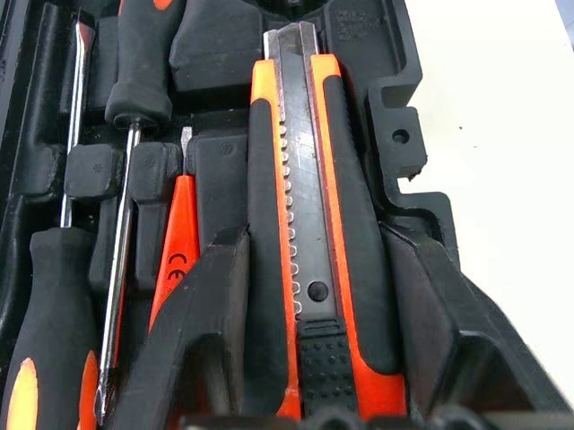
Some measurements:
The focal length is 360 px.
Q: Can you tell how far the point at (182, 308) is from the camera, in centimetres? Roughly is fine.
A: 6 centimetres
Q: How much farther from the viewer is the point at (545, 30) than the point at (118, 260), in centimetres? Roughly is fine.
A: 3 centimetres
Q: Tell me how far into the scene the point at (125, 90) sits, measured from the camera. Report lengths in centimetres. Roughly is fine.
A: 12 centimetres
Q: Find the distance between the point at (325, 400) and the camera. Report lengths in centimetres. Roughly is fine.
A: 7 centimetres
Q: Is the point at (387, 345) or is the point at (94, 317) the farther one from the camera?
A: the point at (94, 317)
